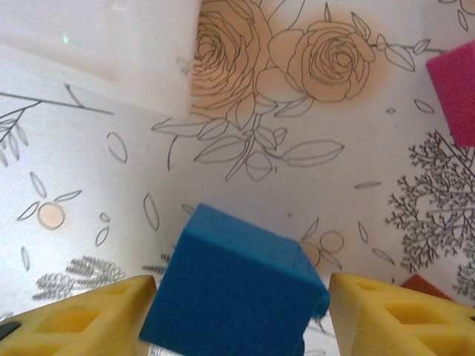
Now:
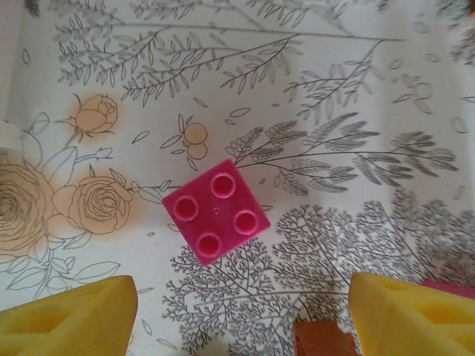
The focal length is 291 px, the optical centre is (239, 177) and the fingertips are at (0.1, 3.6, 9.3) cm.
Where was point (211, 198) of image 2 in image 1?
out of view
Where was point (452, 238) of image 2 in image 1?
out of view
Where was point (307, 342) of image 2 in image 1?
out of view
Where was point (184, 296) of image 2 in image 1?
[417, 198]
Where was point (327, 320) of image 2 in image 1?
out of view
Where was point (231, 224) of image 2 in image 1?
out of view
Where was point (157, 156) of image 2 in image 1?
[420, 2]
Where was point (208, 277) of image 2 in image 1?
[452, 177]
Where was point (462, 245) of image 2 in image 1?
out of view
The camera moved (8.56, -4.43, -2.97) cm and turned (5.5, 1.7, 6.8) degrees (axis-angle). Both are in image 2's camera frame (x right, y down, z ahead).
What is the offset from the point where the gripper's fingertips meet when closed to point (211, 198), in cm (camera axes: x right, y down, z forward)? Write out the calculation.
Match in image 1: out of view, so can't triangulate
Depth ~ 11.1 cm
Right of the camera = (x - centre x) * depth / focal length = (211 - 239) * 11.1 / 291 = -1.1 cm
Down from the camera = (y - centre y) * depth / focal length = (198 - 177) * 11.1 / 291 = 0.8 cm
From the fingertips = (right, down, depth) - fingertips = (-1.1, 0.8, 11.1) - (0.1, 3.6, 9.3) = (-1.2, -2.8, 1.8) cm
Between the fingers? no
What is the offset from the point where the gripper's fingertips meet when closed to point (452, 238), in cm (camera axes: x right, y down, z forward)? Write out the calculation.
Match in image 1: out of view, so can't triangulate
Depth ~ 13.7 cm
Right of the camera ~ 10.2 cm
Down from the camera ~ 2.9 cm
From the fingertips = (right, down, depth) - fingertips = (10.2, 2.9, 13.7) - (0.1, 3.6, 9.3) = (10.1, -0.7, 4.4) cm
Between the fingers? no
